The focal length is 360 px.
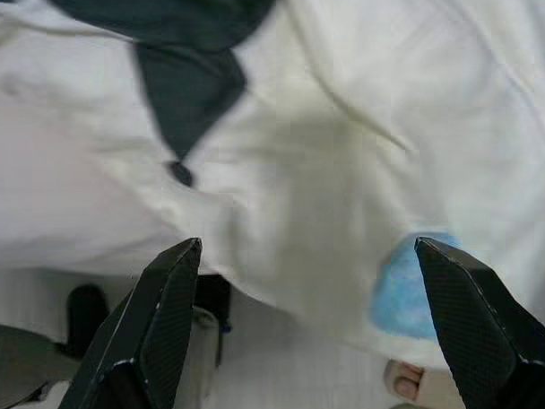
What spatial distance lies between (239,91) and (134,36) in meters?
0.070

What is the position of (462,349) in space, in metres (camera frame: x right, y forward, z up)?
(0.045, 0.085, -0.034)

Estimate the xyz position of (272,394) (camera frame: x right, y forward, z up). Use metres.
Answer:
(0.001, 0.689, -0.361)

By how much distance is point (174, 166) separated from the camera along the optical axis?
225 millimetres

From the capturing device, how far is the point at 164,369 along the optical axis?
3.02 inches

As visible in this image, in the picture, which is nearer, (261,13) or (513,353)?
(513,353)

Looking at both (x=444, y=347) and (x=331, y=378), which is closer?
(x=444, y=347)

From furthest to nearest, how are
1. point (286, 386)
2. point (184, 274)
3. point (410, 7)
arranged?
point (286, 386)
point (410, 7)
point (184, 274)

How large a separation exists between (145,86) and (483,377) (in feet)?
0.698

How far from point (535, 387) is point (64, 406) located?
0.085 m

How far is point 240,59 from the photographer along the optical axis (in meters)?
0.205

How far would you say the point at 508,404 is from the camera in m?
0.071

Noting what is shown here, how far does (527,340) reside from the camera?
67 mm

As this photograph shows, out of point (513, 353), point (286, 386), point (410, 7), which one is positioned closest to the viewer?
point (513, 353)

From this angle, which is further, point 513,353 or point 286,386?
point 286,386

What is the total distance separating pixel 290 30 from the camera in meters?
0.198

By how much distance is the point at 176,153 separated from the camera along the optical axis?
22.2 centimetres

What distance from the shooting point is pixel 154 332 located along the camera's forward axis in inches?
2.88

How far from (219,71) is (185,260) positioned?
0.142m

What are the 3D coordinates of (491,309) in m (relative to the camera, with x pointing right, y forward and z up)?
(0.046, 0.074, -0.022)

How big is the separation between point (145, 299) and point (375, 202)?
16.1 cm

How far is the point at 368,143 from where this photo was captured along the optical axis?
8.33 inches

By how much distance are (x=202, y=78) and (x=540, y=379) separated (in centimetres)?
19.9
